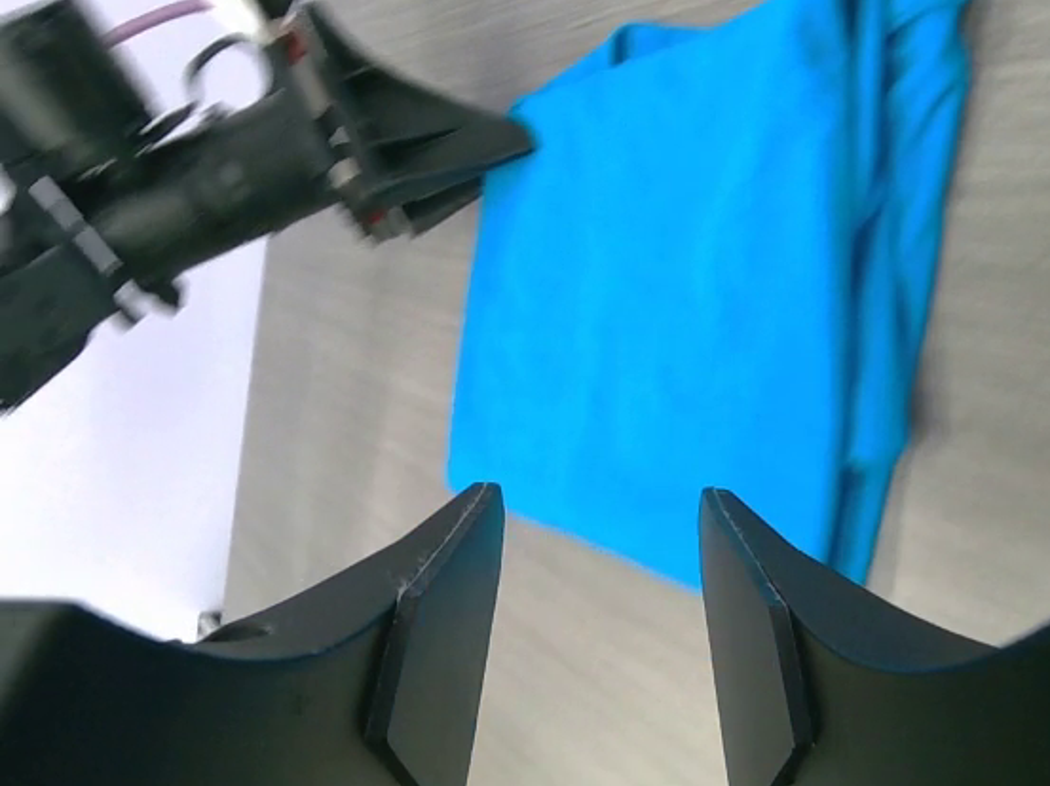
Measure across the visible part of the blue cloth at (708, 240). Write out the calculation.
Real size ≈ 19.8 cm
Endpoints: (655, 568), (746, 13)
Apparent size = √((746 - 655)² + (568 - 13)²) = 562 px
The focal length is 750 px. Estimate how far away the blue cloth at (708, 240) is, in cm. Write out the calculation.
Distance = focal length · real size / apparent size = 750 · 19.8 / 562 = 26.4 cm
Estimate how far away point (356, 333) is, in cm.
54.7
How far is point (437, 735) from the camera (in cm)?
9.6
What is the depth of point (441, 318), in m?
0.46
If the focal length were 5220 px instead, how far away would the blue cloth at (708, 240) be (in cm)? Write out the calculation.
Distance = focal length · real size / apparent size = 5220 · 19.8 / 562 = 183.9 cm
